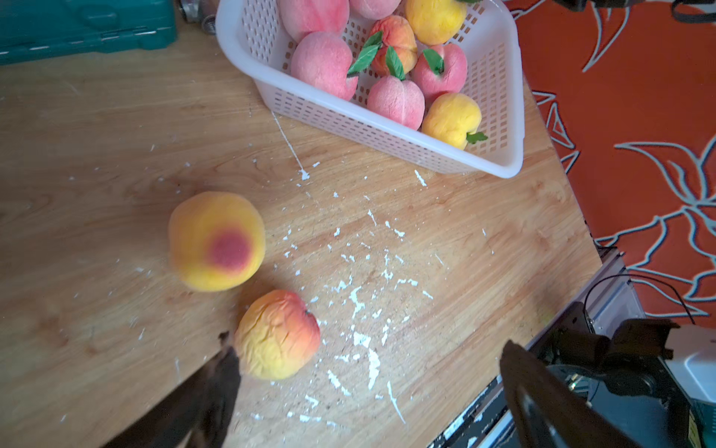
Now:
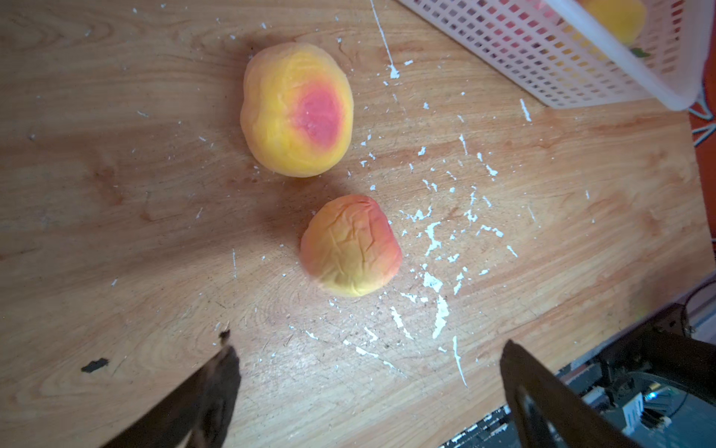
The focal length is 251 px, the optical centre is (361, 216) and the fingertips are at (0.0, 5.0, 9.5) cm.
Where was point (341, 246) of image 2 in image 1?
[261, 344]
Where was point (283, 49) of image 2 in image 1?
[196, 206]
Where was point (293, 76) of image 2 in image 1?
[204, 229]
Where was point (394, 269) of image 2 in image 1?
[312, 348]
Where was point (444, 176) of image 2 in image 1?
[359, 247]
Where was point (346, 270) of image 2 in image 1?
[268, 362]
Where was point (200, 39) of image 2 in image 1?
[132, 188]
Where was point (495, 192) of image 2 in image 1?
[405, 249]
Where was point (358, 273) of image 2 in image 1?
[278, 363]
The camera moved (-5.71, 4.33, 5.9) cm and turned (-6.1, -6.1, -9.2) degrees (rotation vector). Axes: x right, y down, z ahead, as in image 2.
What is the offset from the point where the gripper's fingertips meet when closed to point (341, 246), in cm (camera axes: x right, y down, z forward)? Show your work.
Same point in image 1: (261, 344)
Lens distortion: small
Without the rotation = (261, 344) rotated by (6.1, 6.1, 9.2) degrees = (279, 294)
Shift in x = 279 - 341 = -62 px
Pixels from centre = 279 - 361 = -82 px
Depth = (focal length * move right - pixels from centre * move ahead) / shift = (251 * (-5.71) - (-82) * 5.9) / (-62) = (-1433.21 - (-483.8)) / (-62) = -949.41 / (-62) = 15.3 cm
Right of the camera = (x - centre x) * depth / focal length = (341 - 361) * 15.3 / 251 = -1.2 cm
Down from the camera = (y - centre y) * depth / focal length = (246 - 216) * 15.3 / 251 = 1.8 cm
Offset = (right, down, depth) - fingertips = (-1.2, 1.8, 15.3) - (0.0, 5.0, 9.5) = (-1.2, -3.2, 5.8) cm
Between the fingers? no
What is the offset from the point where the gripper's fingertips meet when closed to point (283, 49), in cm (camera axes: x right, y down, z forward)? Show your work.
Same point in image 1: (196, 206)
Lens distortion: small, but non-square pixels can throw off triangulation
Estimated depth ≈ 14.5 cm
Right of the camera ≈ -4.5 cm
Down from the camera ≈ -9.1 cm
Offset = (right, down, depth) - fingertips = (-4.5, -9.1, 14.5) - (0.0, 5.0, 9.5) = (-4.5, -14.1, 5.0) cm
Between the fingers? no
